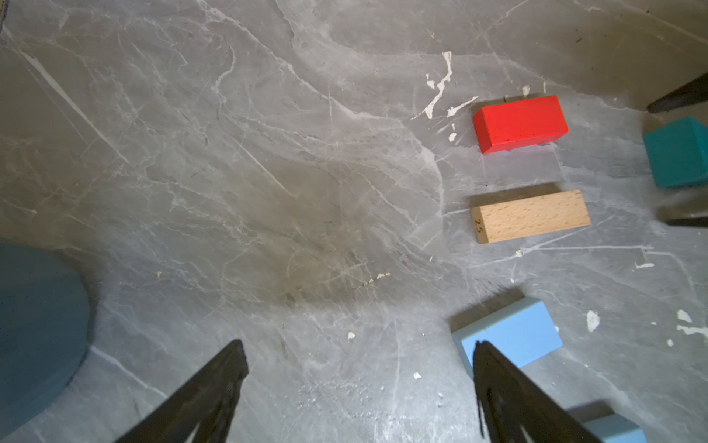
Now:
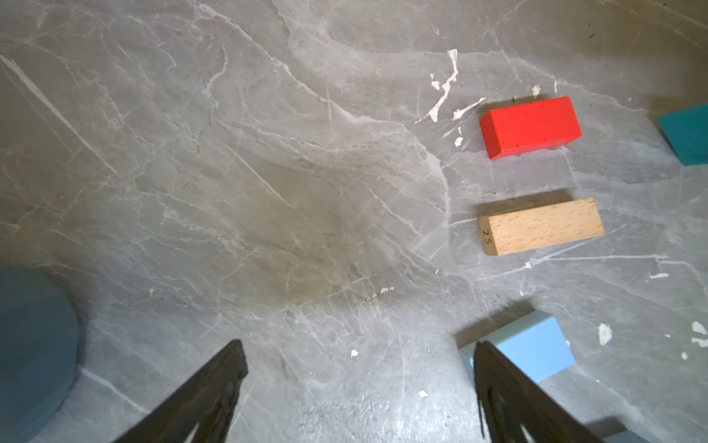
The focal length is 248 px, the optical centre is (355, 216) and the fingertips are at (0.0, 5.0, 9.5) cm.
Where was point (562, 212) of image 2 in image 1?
[550, 203]
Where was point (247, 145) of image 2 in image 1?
[252, 138]
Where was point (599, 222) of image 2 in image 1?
[585, 213]
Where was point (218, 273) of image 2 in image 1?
[222, 257]
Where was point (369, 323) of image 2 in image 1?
[365, 307]
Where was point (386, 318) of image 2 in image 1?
[382, 302]
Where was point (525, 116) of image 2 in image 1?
[515, 113]
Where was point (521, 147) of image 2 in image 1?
[511, 142]
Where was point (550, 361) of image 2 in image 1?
[538, 344]
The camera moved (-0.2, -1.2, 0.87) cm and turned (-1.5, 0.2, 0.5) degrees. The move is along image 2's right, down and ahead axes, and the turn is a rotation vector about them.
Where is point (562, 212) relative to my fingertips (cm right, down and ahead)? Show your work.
Same point in image 1: (550, 203)
Lens distortion: small
Corrected for the turn = (550, 203) rotated by (1.5, -0.2, -0.5) degrees = (549, 195)
Disparity in y = 195 - 212 = -17 px
Pixels from centre = 195 - 216 = -21 px
Depth = (focal length * move down - pixels from centre * move ahead) / disparity = (248 * (-1.2) - (-21) * 0.87) / (-17) = (-297.6 - (-18.27)) / (-17) = -279.33 / (-17) = 16.4 cm
Right of the camera = (x - centre x) * depth / focal length = (562 - 355) * 16.4 / 248 = 13.7 cm
Down from the camera = (y - centre y) * depth / focal length = (212 - 216) * 16.4 / 248 = -0.3 cm
Offset = (right, down, depth) - fingertips = (13.7, -0.3, 16.4) - (0.0, 5.0, 9.5) = (13.7, -5.3, 6.9) cm
If I closed now, would that point be between the fingertips? no
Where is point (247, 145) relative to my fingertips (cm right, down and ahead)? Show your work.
Same point in image 1: (252, 138)
Lens distortion: small
Corrected for the turn = (252, 138) rotated by (1.5, -0.2, -0.5) degrees = (249, 132)
Disparity in y = 132 - 145 = -13 px
Pixels from centre = 132 - 216 = -84 px
Depth = (focal length * move down - pixels from centre * move ahead) / disparity = (248 * (-1.2) - (-84) * 0.87) / (-13) = (-297.6 - (-73.08)) / (-13) = -224.52 / (-13) = 17.3 cm
Right of the camera ~ -7.5 cm
Down from the camera ~ -4.6 cm
Offset = (right, down, depth) - fingertips = (-7.5, -4.6, 17.3) - (0.0, 5.0, 9.5) = (-7.5, -9.6, 7.8) cm
If I closed now, would that point be between the fingertips? no
